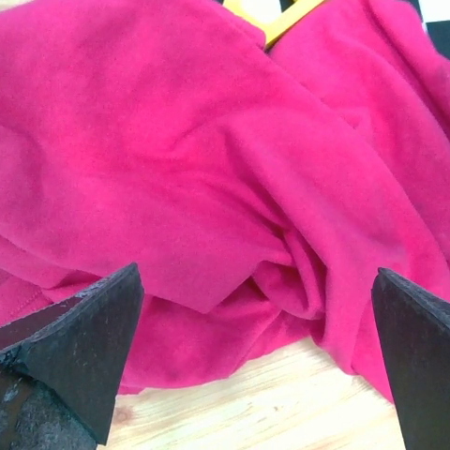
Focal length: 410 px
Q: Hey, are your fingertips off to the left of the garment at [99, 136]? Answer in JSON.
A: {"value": false}
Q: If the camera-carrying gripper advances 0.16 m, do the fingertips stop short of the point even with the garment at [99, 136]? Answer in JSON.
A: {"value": false}
